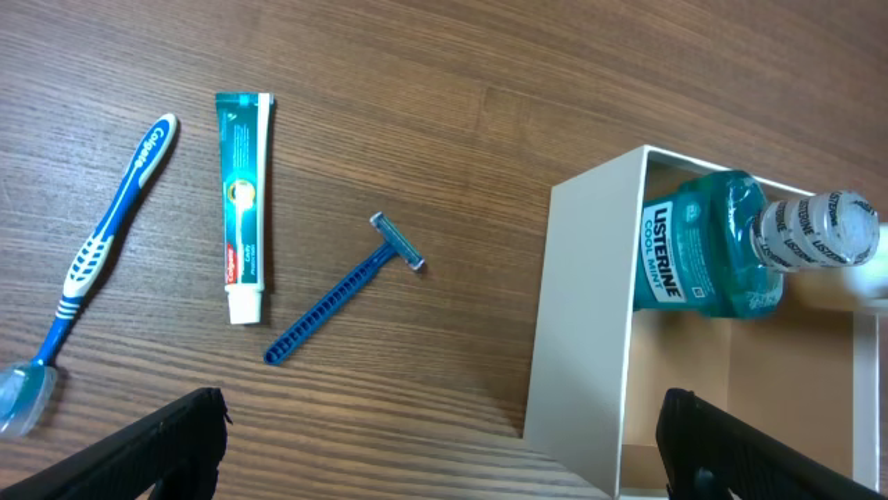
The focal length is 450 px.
Query: Which way should a virtual pan shift the view, left or right, so that the teal toothpaste tube drifts toward the edge?
[A] left
[B] right
Result: [B] right
Query: After releasing the teal toothpaste tube, which way in the camera image should the wrist move to get to the bottle at pixel (x=723, y=240), right or left?
[A] left
[B] right
Result: [B] right
